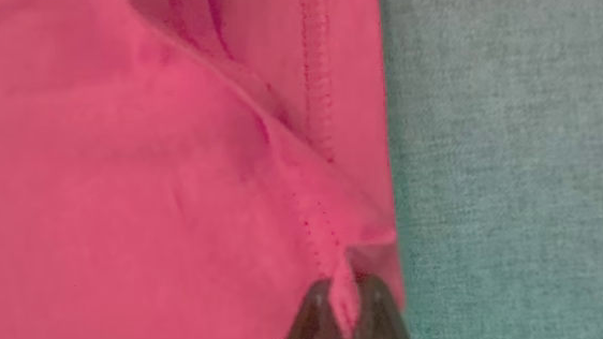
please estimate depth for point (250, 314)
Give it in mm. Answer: 128 mm.
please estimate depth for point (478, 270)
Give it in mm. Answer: 124 mm.
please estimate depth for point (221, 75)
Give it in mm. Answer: 130 mm.
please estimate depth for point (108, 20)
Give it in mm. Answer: 143 mm.
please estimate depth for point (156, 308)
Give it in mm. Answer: 137 mm.
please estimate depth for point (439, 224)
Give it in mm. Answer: 126 mm.
